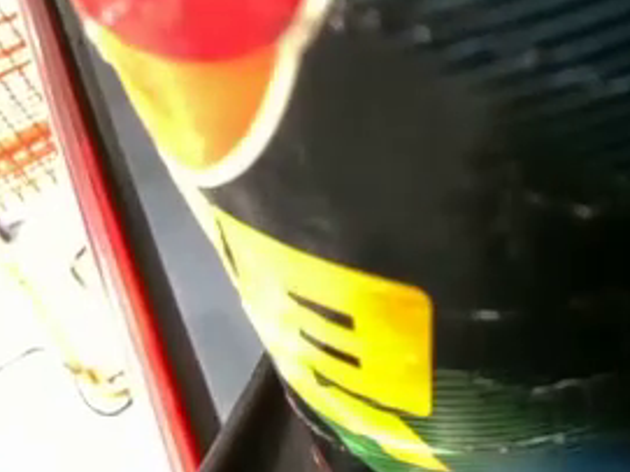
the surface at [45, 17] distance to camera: 32.8 cm
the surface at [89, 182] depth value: 27.1 cm
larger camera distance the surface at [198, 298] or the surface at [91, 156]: the surface at [91, 156]
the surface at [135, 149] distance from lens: 27.4 cm
